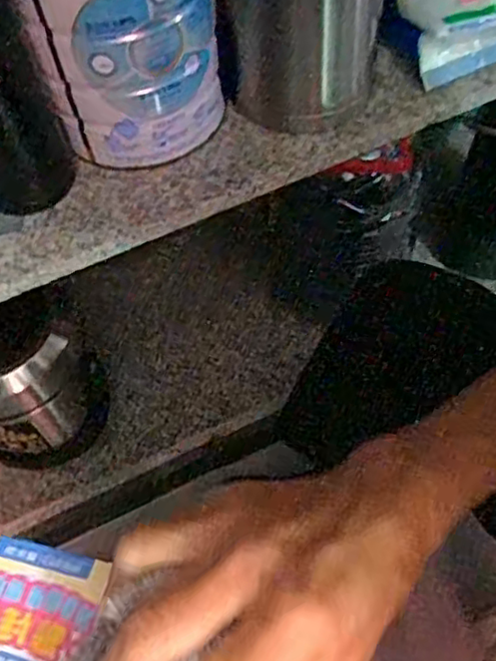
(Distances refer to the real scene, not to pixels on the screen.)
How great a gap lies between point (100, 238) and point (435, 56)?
0.875 feet

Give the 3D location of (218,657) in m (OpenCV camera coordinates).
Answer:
(-0.010, 0.108, 0.225)

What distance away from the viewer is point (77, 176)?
45.3 cm

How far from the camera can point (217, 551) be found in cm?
24.7

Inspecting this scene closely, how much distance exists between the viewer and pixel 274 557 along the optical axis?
0.23m

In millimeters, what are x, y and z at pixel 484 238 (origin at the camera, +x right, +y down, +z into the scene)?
(275, -107, 769)

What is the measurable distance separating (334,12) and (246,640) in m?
0.38

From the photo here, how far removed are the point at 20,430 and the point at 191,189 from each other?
29.3cm

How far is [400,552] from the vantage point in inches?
9.86

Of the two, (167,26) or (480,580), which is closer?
(167,26)

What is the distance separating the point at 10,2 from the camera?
360 mm

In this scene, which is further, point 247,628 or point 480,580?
point 480,580

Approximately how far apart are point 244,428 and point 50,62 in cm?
48.8

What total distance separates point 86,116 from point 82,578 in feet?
0.91

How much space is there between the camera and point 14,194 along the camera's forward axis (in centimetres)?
43.2

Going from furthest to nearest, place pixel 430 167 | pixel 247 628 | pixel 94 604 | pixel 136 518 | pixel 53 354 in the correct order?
pixel 136 518 > pixel 430 167 > pixel 53 354 > pixel 94 604 > pixel 247 628

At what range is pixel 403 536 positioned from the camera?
253 mm

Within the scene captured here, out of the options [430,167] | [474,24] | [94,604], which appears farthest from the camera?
[430,167]

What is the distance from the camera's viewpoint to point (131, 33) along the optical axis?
0.37m

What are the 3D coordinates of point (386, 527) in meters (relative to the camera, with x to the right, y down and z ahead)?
(0.052, 0.074, 0.253)

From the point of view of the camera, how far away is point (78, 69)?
0.39 metres

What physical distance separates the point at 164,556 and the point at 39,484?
51.8 centimetres
